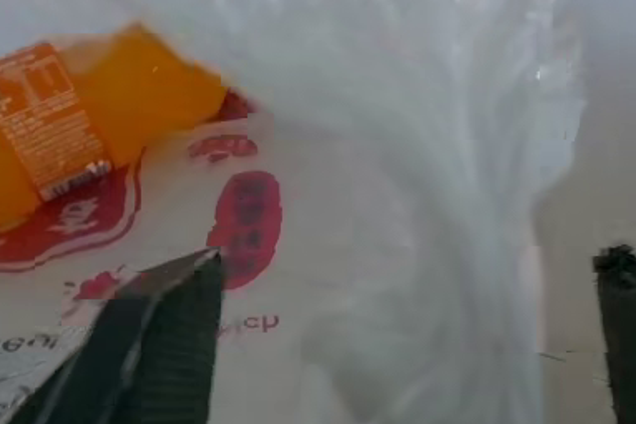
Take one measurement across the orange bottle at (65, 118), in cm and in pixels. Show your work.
Actual size ≈ 5.6 cm
Opposite edges: (29, 47), (94, 176)
Apparent size = √((94 − 29)² + (176 − 47)²) = 144 px
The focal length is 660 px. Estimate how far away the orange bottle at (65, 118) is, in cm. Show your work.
Distance from the camera = focal length × actual size ÷ apparent size = 660 × 5.6 ÷ 144 = 25.7 cm
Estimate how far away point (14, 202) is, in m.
0.261
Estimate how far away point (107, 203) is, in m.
0.264
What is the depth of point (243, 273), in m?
0.219
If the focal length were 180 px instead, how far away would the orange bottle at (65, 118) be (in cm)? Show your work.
Distance from the camera = focal length × actual size ÷ apparent size = 180 × 5.6 ÷ 144 = 7.0 cm
